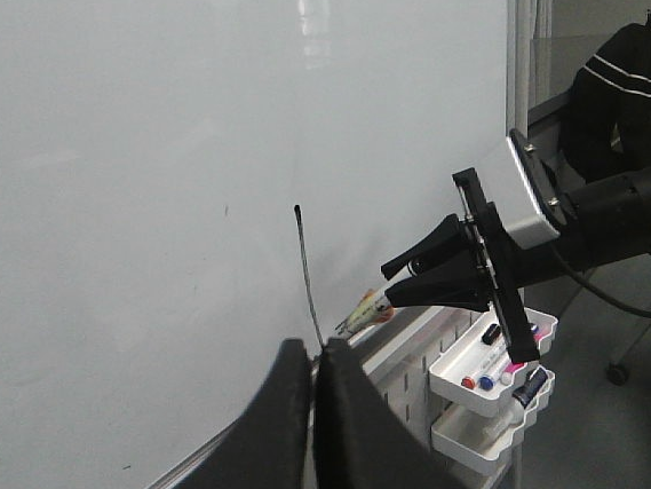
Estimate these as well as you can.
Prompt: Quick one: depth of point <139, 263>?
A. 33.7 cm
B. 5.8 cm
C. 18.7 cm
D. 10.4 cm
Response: A

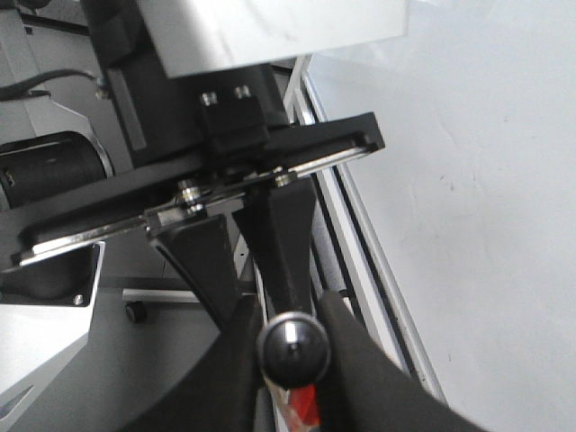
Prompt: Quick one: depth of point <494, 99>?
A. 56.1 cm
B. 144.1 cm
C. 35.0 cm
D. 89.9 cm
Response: C

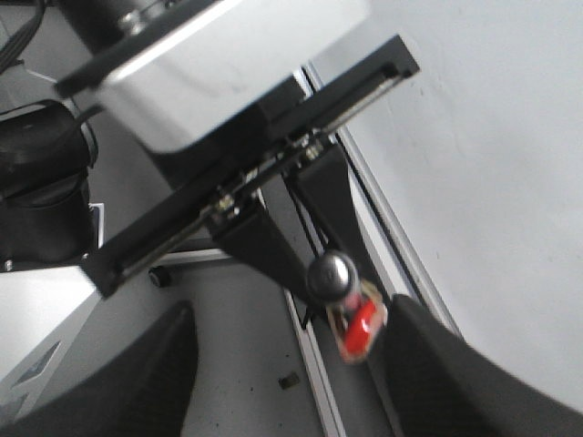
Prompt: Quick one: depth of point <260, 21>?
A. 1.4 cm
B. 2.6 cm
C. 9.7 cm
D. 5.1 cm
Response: C

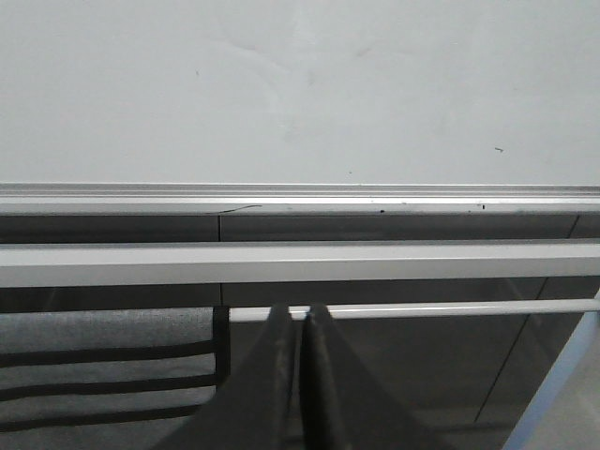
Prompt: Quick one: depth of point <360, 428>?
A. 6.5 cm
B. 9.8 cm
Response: A

